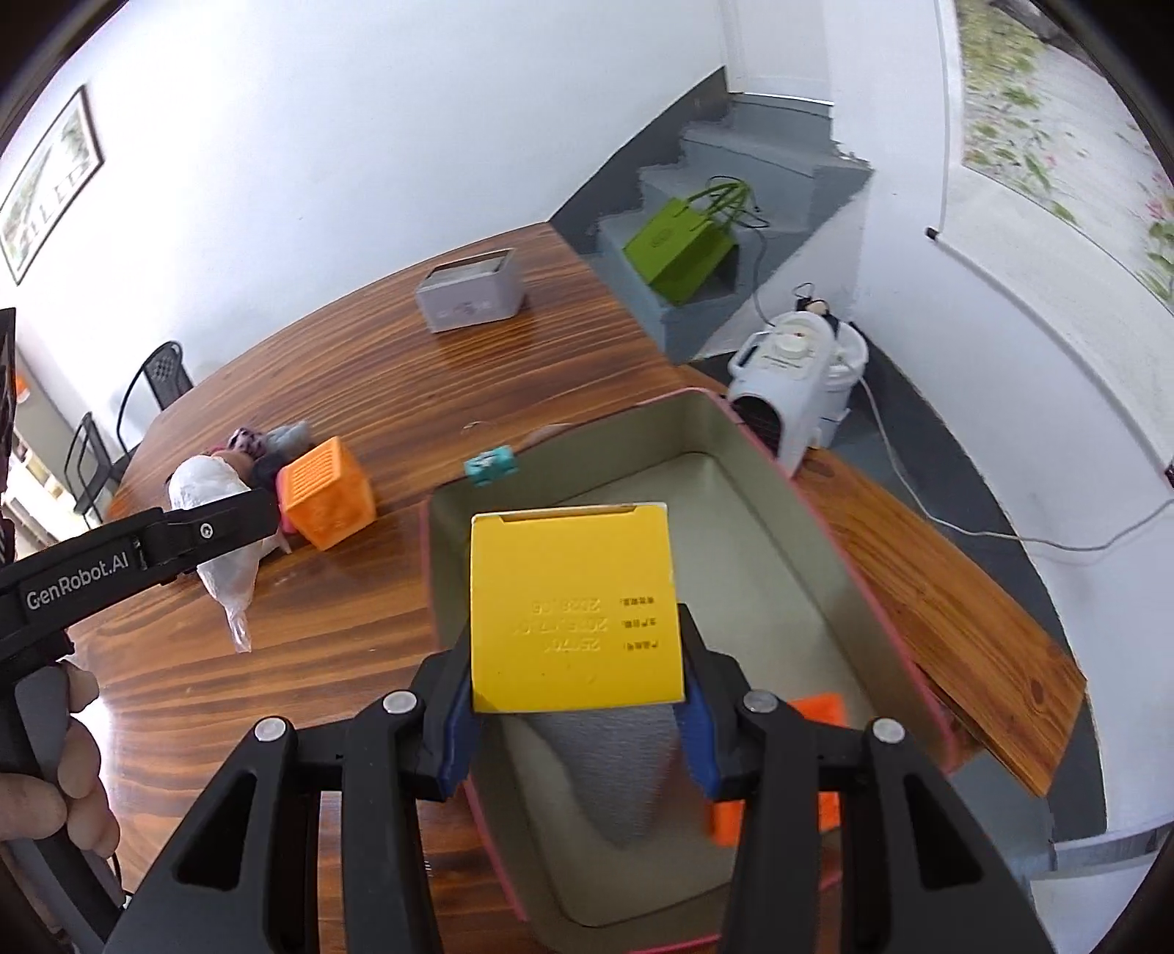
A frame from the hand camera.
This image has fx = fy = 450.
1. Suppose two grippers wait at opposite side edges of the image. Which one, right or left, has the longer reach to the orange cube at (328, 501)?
right
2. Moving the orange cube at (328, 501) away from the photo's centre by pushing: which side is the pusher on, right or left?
right
